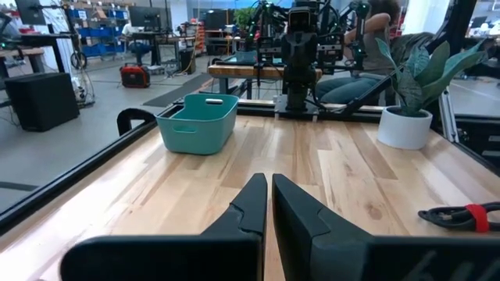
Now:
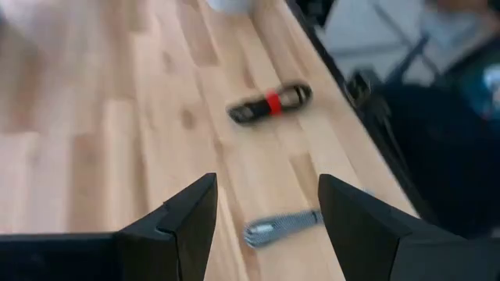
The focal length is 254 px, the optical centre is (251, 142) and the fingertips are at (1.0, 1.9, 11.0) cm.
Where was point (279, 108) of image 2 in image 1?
[487, 226]
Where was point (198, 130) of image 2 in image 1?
[384, 221]
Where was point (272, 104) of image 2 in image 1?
[478, 220]
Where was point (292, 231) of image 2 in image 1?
out of view
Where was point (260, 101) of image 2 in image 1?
[456, 209]
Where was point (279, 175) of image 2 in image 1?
out of view
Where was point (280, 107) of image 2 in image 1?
[488, 225]
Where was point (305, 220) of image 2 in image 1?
out of view
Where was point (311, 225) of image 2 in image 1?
out of view
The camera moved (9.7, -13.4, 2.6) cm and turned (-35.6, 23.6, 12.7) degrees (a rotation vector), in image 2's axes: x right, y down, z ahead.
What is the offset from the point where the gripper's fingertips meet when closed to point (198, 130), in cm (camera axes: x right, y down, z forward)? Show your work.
Match in image 1: (384, 221)
Lens distortion: small
Corrected for the turn = (384, 221) rotated by (35.6, -23.6, -12.7) degrees = (264, 39)
Disparity in y = 39 - 130 = -91 px
Pixels from centre = 39 - 142 = -103 px
Depth = (focal length × move down - pixels from centre × move ahead) / disparity = (254 × (-13.4) - (-103) × 2.6) / (-91) = (-3403.6 - (-267.8)) / (-91) = -3135.8 / (-91) = 34.5 cm
Right of the camera = (x - centre x) × depth / focal length = (198 - 251) × 34.5 / 254 = -7.2 cm
Down from the camera = (y - centre y) × depth / focal length = (130 - 142) × 34.5 / 254 = -1.6 cm
Offset = (right, down, depth) - fingertips = (-7.2, -1.6, 34.5) - (1.0, 1.9, 11.0) = (-8.2, -3.5, 23.5) cm
Would the fingertips close on that exact spot? no
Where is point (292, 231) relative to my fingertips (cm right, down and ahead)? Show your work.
Match in image 1: out of view, so can't triangulate
Depth by eye ≈ 28.2 cm
Right of the camera = (x - centre x) × depth / focal length = (292 - 251) × 28.2 / 254 = 4.6 cm
Down from the camera = (y - centre y) × depth / focal length = (231 - 142) × 28.2 / 254 = 9.9 cm
Offset = (right, down, depth) - fingertips = (4.6, 9.9, 28.2) - (1.0, 1.9, 11.0) = (3.6, 8.0, 17.2) cm
Would the fingertips close on that exact spot? no
